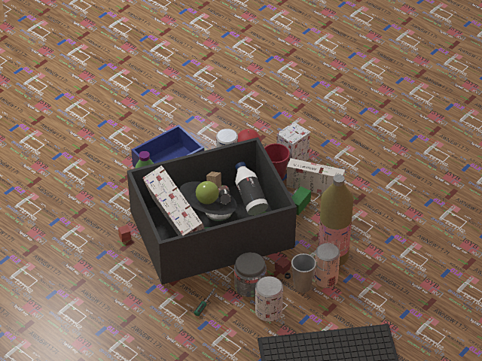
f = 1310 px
camera range to the can near column 327, row 265 (m) = 3.57
depth to the keyboard near column 331, row 345 (m) = 3.48
the cup near column 303, row 271 ↔ the can near column 327, row 265 distance (m) = 0.07
distance from camera to the block near column 215, row 178 (m) = 3.74
